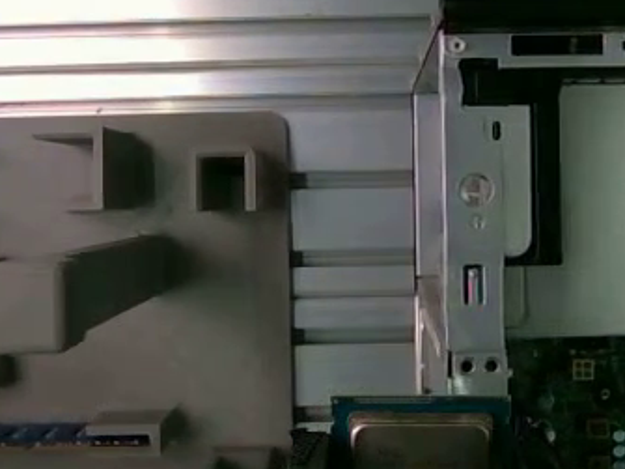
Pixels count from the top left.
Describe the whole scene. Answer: A grey fixture with raised blocks and square openings sits on the left, over a slotted metal surface. On the right is an open metal chassis with a green circuit board inside. A chip with a metal lid on a blue-green board is at the bottom, near the middle.
Find the real distance, not the image one, between pixel [234, 419] and pixel [183, 148]. [cm] Answer: 14.0
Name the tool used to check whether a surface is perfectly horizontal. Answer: A spirit level.
Report the depth value at the grey fixture at [64, 312]. [cm] Answer: 24.6
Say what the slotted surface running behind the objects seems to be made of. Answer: It seems to be made of metal, probably aluminium.
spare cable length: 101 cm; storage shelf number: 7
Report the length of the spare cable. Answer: The spare cable is 101 cm long.
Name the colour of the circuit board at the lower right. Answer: Dark green.
how far away is pixel [403, 51] from the camera in this shot
[cm] Answer: 37.4
